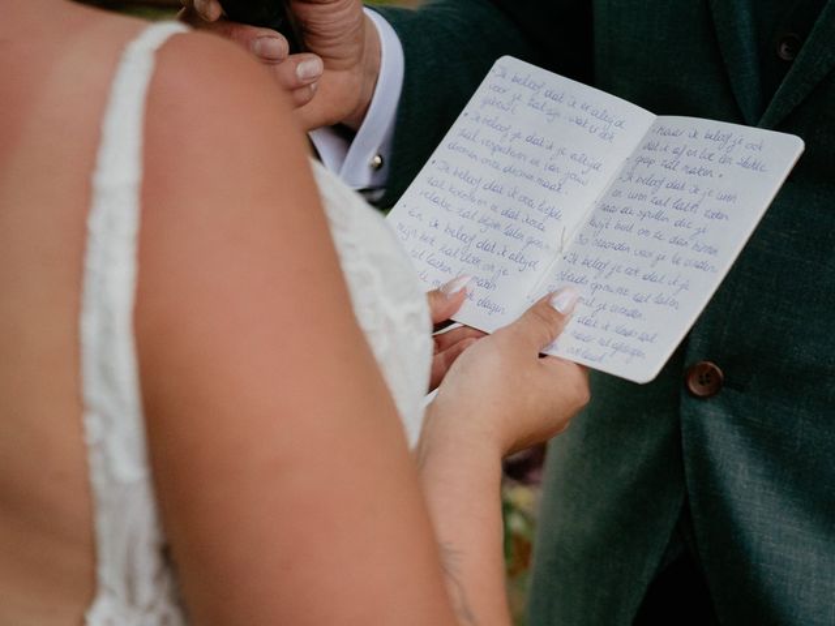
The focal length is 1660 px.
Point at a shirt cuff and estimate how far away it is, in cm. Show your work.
Location: (375, 127)
Edges: (350, 185), (395, 33)
Span in the image = √((395 − 350)² + (185 − 33)²) = 159 px
True span ≈ 8.2 cm
Distance = focal length × true span / span in the image = 1660 × 8.2 / 159 = 85.6 cm
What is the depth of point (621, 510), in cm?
85.4
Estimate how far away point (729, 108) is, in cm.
78.9
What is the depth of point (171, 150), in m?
0.531
